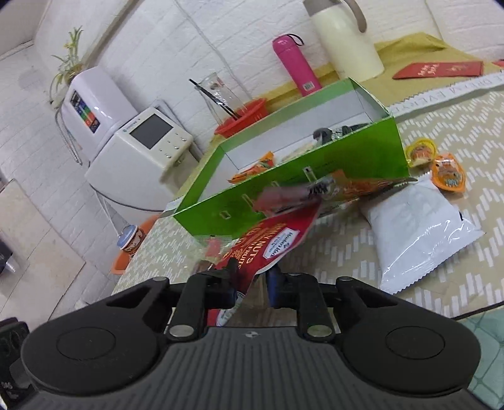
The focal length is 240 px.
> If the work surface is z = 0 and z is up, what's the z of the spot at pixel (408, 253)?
0.030 meters
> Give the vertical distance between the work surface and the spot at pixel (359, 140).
0.060 meters
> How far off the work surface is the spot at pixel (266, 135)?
0.041 meters
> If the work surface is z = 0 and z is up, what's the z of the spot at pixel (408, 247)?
0.031 meters
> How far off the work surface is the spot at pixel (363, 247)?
0.000 meters
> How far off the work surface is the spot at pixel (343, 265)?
0.000 meters
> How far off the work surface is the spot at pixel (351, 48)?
0.088 meters
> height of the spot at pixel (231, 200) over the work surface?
0.057 meters
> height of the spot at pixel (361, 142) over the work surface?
0.058 meters
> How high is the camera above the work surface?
0.159 meters
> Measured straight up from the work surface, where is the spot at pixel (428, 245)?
0.030 meters
